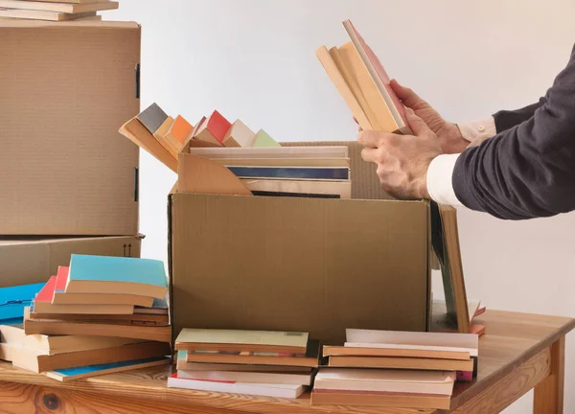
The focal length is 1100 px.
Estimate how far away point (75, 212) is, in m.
2.007
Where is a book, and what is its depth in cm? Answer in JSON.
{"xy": [271, 151], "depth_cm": 160.1}
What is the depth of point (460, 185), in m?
1.526
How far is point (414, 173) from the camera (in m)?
1.637
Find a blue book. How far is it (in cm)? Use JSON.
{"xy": [105, 368], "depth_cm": 155.2}
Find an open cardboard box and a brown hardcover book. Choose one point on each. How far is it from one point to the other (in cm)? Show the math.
Open cardboard box: at (296, 257), depth: about 156.1 cm
Brown hardcover book: at (392, 352), depth: about 142.7 cm
Difference in the image plane: about 17.0 cm
Depth difference = 156.1 - 142.7 = 13.4 cm
Distance = sqrt(difference in the image plane^2 + depth difference^2) = sqrt(17.0^2 + 13.4^2) = 21.6 cm
